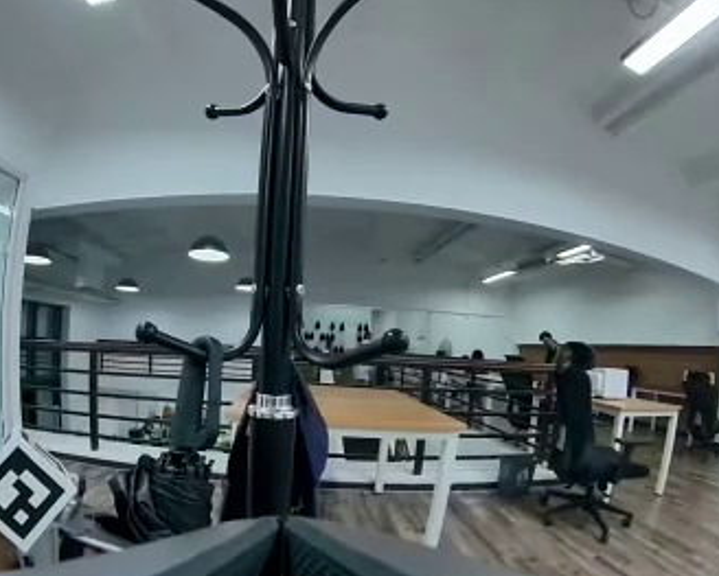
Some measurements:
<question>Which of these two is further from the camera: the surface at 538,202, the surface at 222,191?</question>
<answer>the surface at 538,202</answer>
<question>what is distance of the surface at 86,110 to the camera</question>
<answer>211 cm</answer>
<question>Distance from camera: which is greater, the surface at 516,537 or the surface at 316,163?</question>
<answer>the surface at 316,163</answer>
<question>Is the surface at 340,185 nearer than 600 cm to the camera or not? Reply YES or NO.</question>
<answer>YES</answer>
